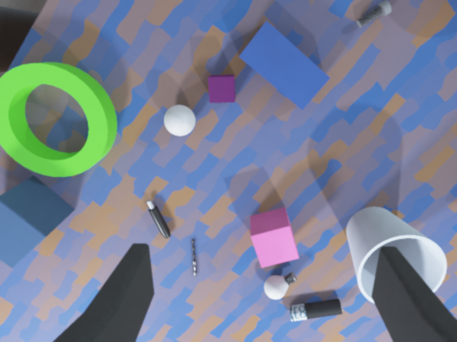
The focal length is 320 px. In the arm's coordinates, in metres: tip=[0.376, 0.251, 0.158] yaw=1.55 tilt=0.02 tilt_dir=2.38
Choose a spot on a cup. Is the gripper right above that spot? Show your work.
Cup: pixel (385, 229)
Spot straight below the gripper: (251, 110)
Gap right in the image ≈ 0.130 m
Gap up in the image ≈ -0.104 m
Image right, in the arm's axes = (cos(yaw), sin(yaw)) = (cos(1.55), sin(1.55)) = (0.021, 1.000)
Image up, in the arm's axes = (-sin(yaw), cos(yaw)) = (-1.000, 0.021)
Move = gap right * image right + gap up * image up = 0.130 * (0.021, 1.000) + (-0.104) * (-1.000, 0.021) = (0.107, 0.128) m
Goal = tip + move = (0.376, 0.251) + (0.107, 0.128) = (0.483, 0.379) m
Length of the move = sqrt(0.107^2 + 0.128^2) = 0.167 m
Lined up (within 0.02 m)? 0.167 >= 0.02, so no
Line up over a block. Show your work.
Block: pixel (284, 66)
Spot straight below the gripper: (251, 110)
Gap right in the image ≈ 0.029 m
Gap up in the image ≈ 0.046 m
Image right, in the arm's axes = (cos(yaw), sin(yaw)) = (cos(1.55), sin(1.55)) = (0.021, 1.000)
Image up, in the arm's axes = (-sin(yaw), cos(yaw)) = (-1.000, 0.021)
Move = gap right * image right + gap up * image up = 0.029 * (0.021, 1.000) + 0.046 * (-1.000, 0.021) = (-0.045, 0.030) m
Goal = tip + move = (0.376, 0.251) + (-0.045, 0.030) = (0.331, 0.281) m
Length of the move = sqrt((-0.045)^2 + 0.030^2) = 0.054 m
Lined up before the move (within 0.02 m)? 0.054 >= 0.02, so no
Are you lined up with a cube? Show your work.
Cube: pixel (221, 89)
Spot straight below the gripper: (251, 110)
Gap right in the image ≈ -0.028 m
Gap up in the image ≈ 0.023 m
Image right, in the arm's axes = (cos(yaw), sin(yaw)) = (cos(1.55), sin(1.55)) = (0.021, 1.000)
Image up, in the arm's axes = (-sin(yaw), cos(yaw)) = (-1.000, 0.021)
Move = gap right * image right + gap up * image up = -0.028 * (0.021, 1.000) + 0.023 * (-1.000, 0.021) = (-0.024, -0.028) m
Goal = tip + move = (0.376, 0.251) + (-0.024, -0.028) = (0.352, 0.223) m
Length of the move = sqrt((-0.024)^2 + (-0.028)^2) = 0.037 m
Lined up (within 0.02 m)? 0.037 >= 0.02, so no
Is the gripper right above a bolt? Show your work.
Bolt: pixel (375, 13)
Spot straight below the gripper: (251, 110)
Gap right in the image ≈ 0.112 m
Gap up in the image ≈ 0.092 m
Image right, in the arm's axes = (cos(yaw), sin(yaw)) = (cos(1.55), sin(1.55)) = (0.021, 1.000)
Image up, in the arm's axes = (-sin(yaw), cos(yaw)) = (-1.000, 0.021)
Move = gap right * image right + gap up * image up = 0.112 * (0.021, 1.000) + 0.092 * (-1.000, 0.021) = (-0.090, 0.114) m
Goal = tip + move = (0.376, 0.251) + (-0.090, 0.114) = (0.286, 0.365) m
Length of the move = sqrt((-0.090)^2 + 0.114^2) = 0.145 m
Lined up (within 0.02 m)? 0.145 >= 0.02, so no
